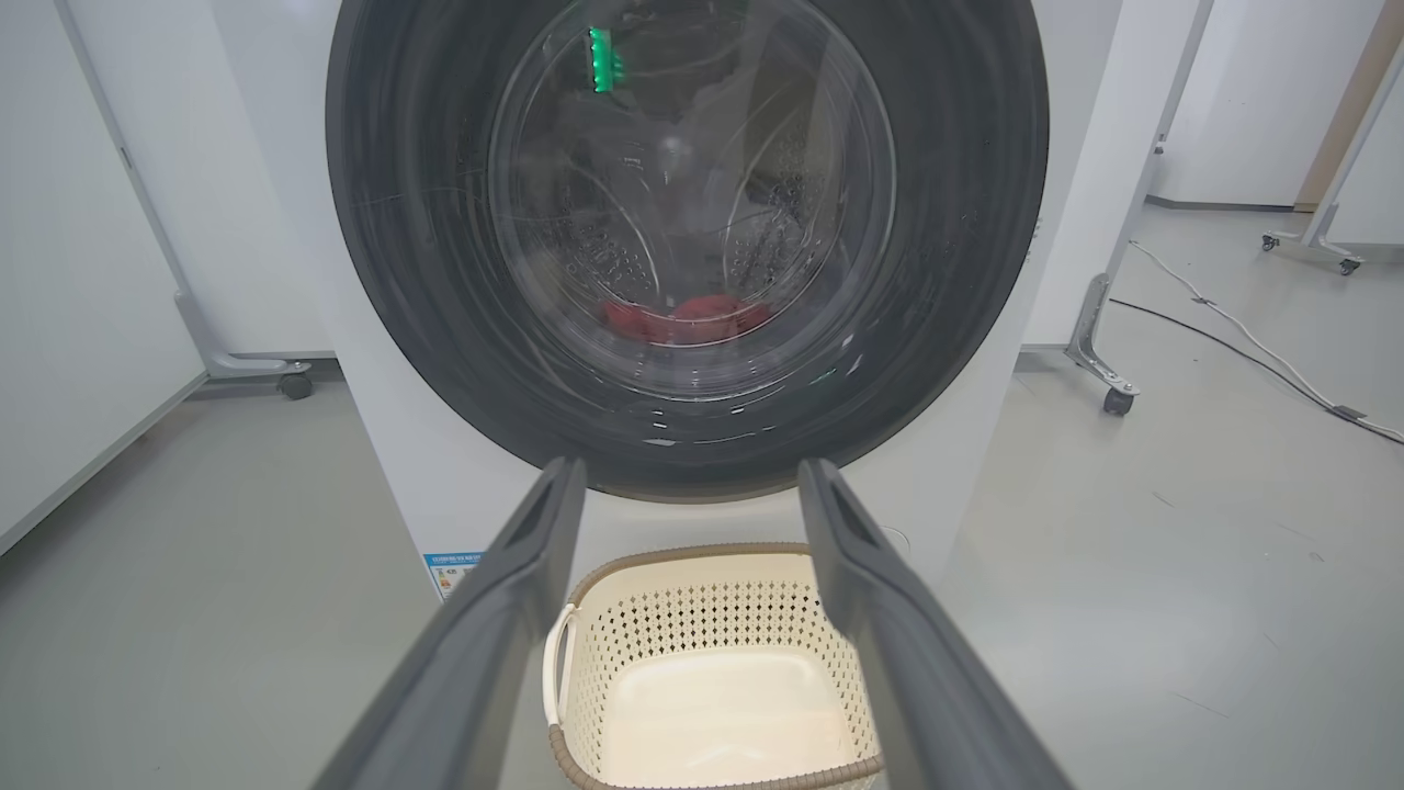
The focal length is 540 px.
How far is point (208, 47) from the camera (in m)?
0.71
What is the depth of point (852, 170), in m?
0.39
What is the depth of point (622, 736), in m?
0.48
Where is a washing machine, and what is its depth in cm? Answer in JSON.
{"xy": [660, 212], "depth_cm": 43.7}
